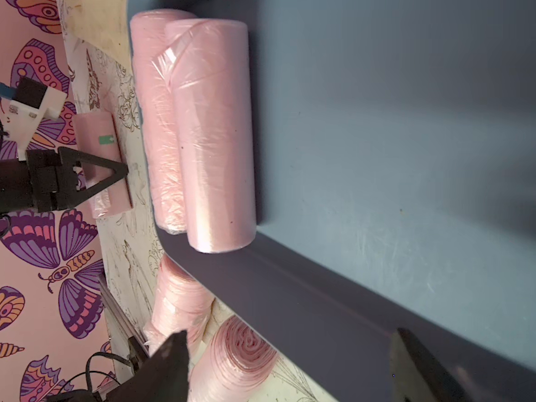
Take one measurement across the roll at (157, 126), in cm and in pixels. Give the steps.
Real size ~ 13.3 cm
Opposite edges: (154, 216), (162, 9)
Size in pixels = sqrt((162 - 154)**2 + (216 - 9)**2) = 207 px
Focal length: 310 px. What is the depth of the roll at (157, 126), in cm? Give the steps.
Depth = focal length * real size / size in pixels = 310 * 13.3 / 207 = 19.9 cm
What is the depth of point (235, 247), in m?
0.193
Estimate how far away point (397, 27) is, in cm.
12.4
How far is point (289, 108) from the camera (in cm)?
17.5
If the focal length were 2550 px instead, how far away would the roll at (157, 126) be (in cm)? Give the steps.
Depth = focal length * real size / size in pixels = 2550 * 13.3 / 207 = 163.8 cm
